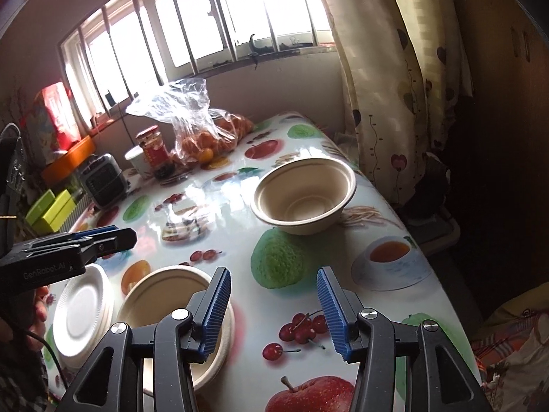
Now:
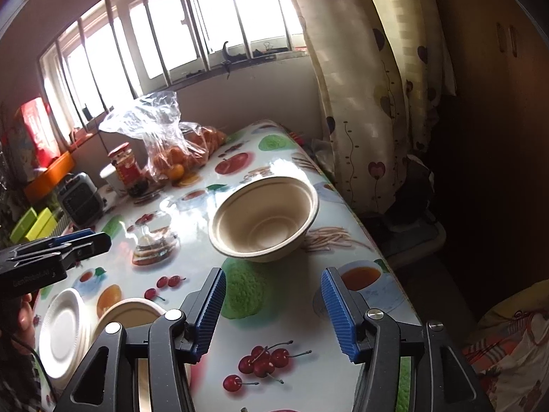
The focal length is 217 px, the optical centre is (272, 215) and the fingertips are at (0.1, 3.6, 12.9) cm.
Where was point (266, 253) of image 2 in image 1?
[306, 225]
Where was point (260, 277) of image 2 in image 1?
[299, 249]
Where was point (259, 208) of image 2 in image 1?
[296, 186]
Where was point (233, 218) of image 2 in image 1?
[272, 195]
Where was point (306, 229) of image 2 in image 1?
[342, 207]
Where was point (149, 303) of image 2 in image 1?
[190, 269]
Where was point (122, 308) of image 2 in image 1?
[156, 278]
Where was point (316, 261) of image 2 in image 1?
[351, 235]
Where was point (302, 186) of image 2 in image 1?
[339, 167]
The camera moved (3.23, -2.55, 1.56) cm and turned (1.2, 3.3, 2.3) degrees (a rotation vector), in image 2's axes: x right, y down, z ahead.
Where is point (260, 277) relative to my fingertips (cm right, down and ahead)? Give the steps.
In image 1: (299, 249)
Lens distortion: small
Without the rotation = (299, 249) rotated by (-1.2, -3.3, -2.3) degrees = (288, 253)
Parallax in x = 288 - 260 = 28 px
Pixels from centre = 288 - 272 = 16 px
Depth = (focal length * move right - pixels from centre * move ahead) / parallax = (217 * 3.23 - 16 * 1.56) / 28 = (700.91 - 24.96) / 28 = 675.95 / 28 = 24.1 cm
Right of the camera = (x - centre x) * depth / focal length = (260 - 272) * 24.1 / 217 = -1.3 cm
Down from the camera = (y - centre y) * depth / focal length = (277 - 215) * 24.1 / 217 = 6.9 cm
Offset = (right, down, depth) - fingertips = (-1.3, 6.9, 24.1) - (0.1, 3.6, 12.9) = (-1.4, 3.3, 11.2) cm
Would closing now pinch that exact spot? no
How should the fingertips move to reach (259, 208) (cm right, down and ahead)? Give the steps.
In image 1: (296, 186)
Lens distortion: small
Without the rotation = (296, 186) rotated by (-1.2, -3.3, -2.3) degrees = (282, 190)
Parallax in x = 282 - 259 = 23 px
Pixels from centre = 282 - 272 = 10 px
Depth = (focal length * move right - pixels from centre * move ahead) / parallax = (217 * 3.23 - 10 * 1.56) / 23 = (700.91 - 15.6) / 23 = 685.31 / 23 = 29.8 cm
Right of the camera = (x - centre x) * depth / focal length = (259 - 272) * 29.8 / 217 = -1.8 cm
Down from the camera = (y - centre y) * depth / focal length = (208 - 215) * 29.8 / 217 = -1.0 cm
Offset = (right, down, depth) - fingertips = (-1.8, -1.0, 29.8) - (0.1, 3.6, 12.9) = (-1.9, -4.6, 16.9) cm
Would closing now pinch that exact spot? no
